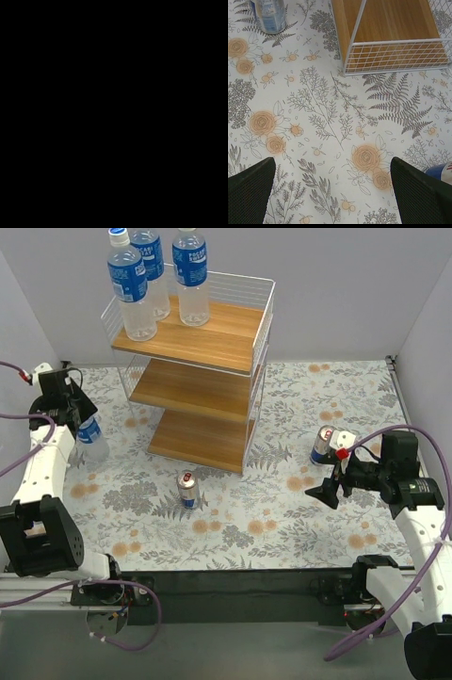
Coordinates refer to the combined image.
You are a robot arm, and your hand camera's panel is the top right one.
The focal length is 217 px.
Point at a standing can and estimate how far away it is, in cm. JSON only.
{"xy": [269, 13], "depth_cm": 33.6}
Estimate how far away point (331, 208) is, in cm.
31.3
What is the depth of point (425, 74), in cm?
38.7
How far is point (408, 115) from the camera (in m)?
0.363
